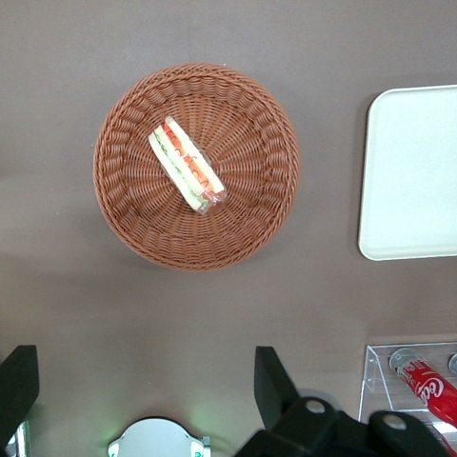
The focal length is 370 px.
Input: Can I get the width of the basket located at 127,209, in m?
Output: approx. 0.290m
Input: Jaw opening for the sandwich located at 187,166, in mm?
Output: approx. 51mm
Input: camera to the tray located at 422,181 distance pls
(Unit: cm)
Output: approx. 57.6cm
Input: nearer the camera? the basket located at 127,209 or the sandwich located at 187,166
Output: the sandwich
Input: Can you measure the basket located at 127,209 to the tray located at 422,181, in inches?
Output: approx. 18.3in
